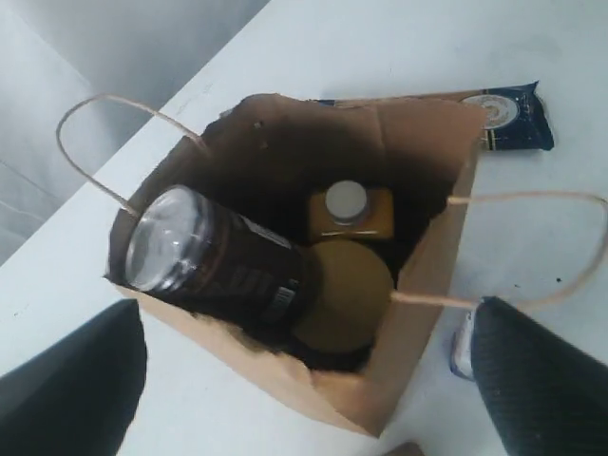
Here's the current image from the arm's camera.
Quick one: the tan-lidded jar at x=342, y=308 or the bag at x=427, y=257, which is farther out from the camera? tan-lidded jar
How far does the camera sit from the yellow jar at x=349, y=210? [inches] 16
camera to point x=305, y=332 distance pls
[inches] 14
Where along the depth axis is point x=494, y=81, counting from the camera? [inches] 24
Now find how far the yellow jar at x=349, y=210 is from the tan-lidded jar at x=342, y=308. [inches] 3
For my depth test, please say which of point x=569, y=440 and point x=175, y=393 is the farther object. point x=175, y=393
